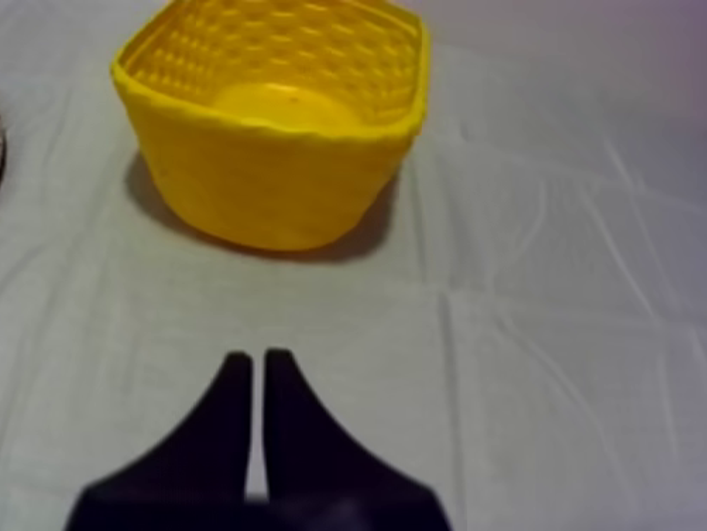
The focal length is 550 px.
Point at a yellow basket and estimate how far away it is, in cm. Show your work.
Position in the image: (270, 191)
Edge pixels: (133, 126), (421, 126)
Span in pixels = 421 - 133 = 288 px
True span ≈ 15.4 cm
Depth = focal length × true span / span in pixels = 550 × 15.4 / 288 = 29.4 cm
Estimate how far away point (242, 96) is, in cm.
44.5
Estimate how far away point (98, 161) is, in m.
0.379
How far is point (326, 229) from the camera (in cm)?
32.5
